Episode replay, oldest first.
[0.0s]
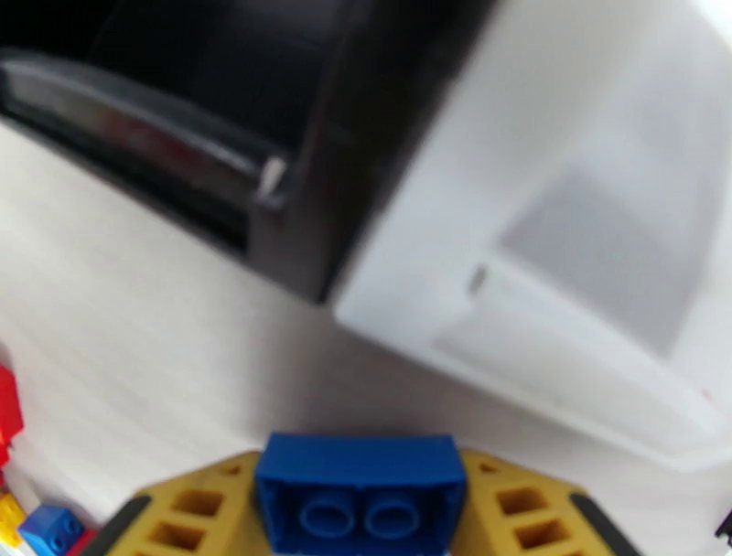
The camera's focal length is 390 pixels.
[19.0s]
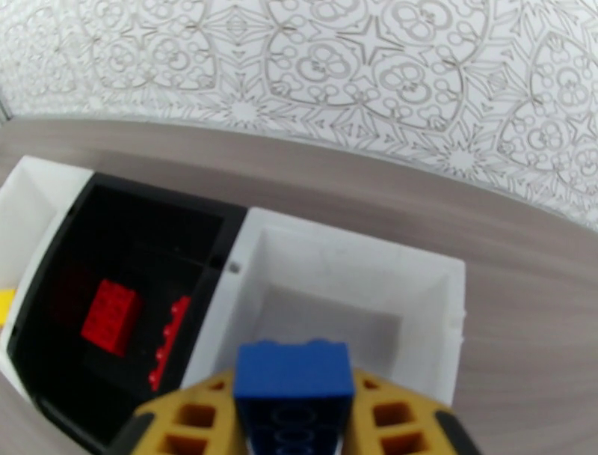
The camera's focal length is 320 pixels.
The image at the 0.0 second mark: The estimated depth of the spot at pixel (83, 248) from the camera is 95 mm.
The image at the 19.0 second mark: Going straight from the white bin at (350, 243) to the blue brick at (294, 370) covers 88 mm.
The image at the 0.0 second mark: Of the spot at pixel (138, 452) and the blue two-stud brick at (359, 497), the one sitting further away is the spot at pixel (138, 452).
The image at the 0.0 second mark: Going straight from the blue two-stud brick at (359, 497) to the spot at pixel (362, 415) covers 24 mm.
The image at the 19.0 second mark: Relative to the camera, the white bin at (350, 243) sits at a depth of 156 mm.
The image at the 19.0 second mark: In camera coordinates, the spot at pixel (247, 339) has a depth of 182 mm.
